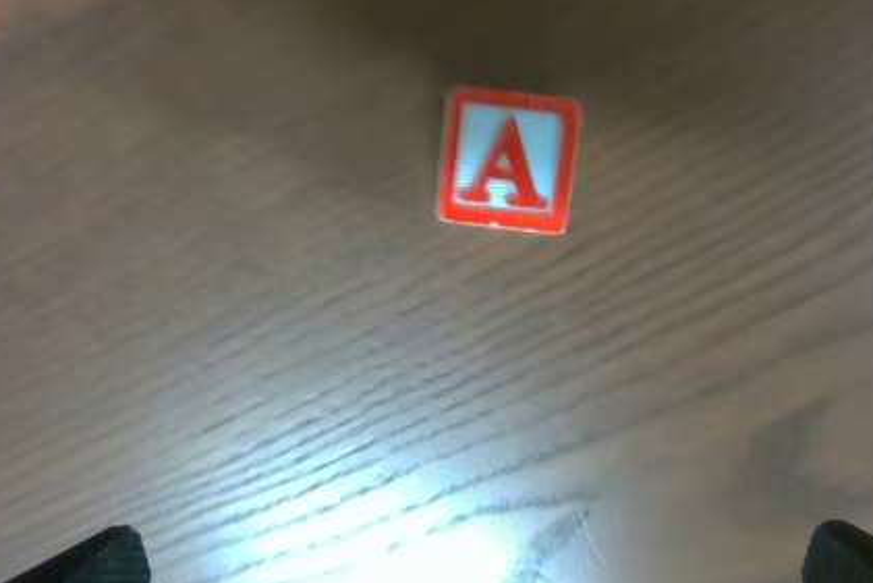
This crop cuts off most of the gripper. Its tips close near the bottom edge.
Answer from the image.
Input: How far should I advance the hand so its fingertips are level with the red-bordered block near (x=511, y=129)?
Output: About 8.0cm
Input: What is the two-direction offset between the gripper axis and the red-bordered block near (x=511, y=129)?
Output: 0.9cm to the right, 5.0cm up
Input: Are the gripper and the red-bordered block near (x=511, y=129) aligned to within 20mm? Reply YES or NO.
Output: NO
